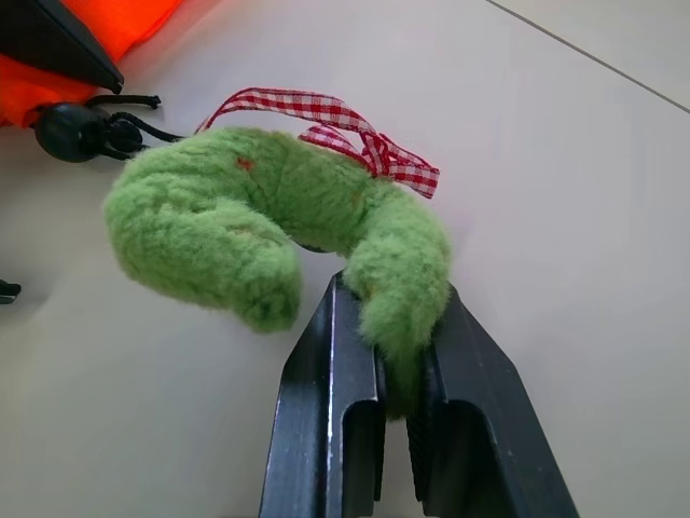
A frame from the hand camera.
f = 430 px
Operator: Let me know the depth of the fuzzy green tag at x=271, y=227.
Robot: approx. 7.5 centimetres
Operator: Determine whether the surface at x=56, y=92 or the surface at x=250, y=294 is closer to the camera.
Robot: the surface at x=250, y=294
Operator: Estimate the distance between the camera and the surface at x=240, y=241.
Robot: approx. 7.0 centimetres
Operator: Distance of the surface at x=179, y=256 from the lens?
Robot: approx. 6.7 centimetres
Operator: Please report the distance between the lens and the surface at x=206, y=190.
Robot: approx. 7.9 centimetres
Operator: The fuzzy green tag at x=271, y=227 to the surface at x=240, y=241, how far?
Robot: approx. 0.7 centimetres
